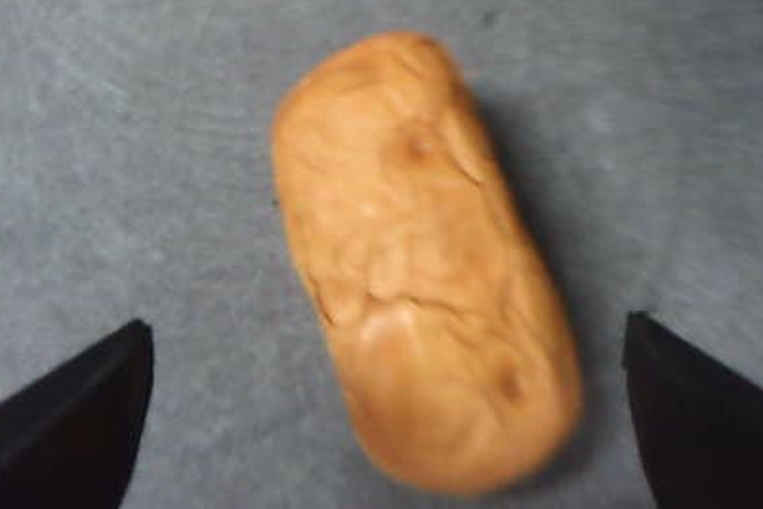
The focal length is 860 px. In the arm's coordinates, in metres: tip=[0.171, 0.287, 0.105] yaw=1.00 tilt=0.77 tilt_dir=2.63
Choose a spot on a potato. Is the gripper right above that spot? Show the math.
Potato: at (418, 260)
Spot straight below the gripper: (400, 377)
Error right in the image ~ 0.003 m
Error up in the image ~ 0.020 m
Image right, in the arm's axes = (cos(yaw), sin(yaw)) = (cos(1.00), sin(1.00)) = (0.540, 0.841)
Image up, in the arm's axes = (-sin(yaw), cos(yaw)) = (-0.841, 0.540)
Move = error right * image right + error up * image up = 0.003 * (0.540, 0.841) + 0.020 * (-0.841, 0.540) = (-0.015, 0.013) m
Target = tip + move = (0.171, 0.287) + (-0.015, 0.013) = (0.156, 0.300) m
Distance to move = sqrt((-0.015)**2 + 0.013**2) = 0.01985 m
Lined up (within 0.02 m)? 0.01985 < 0.02, so yes
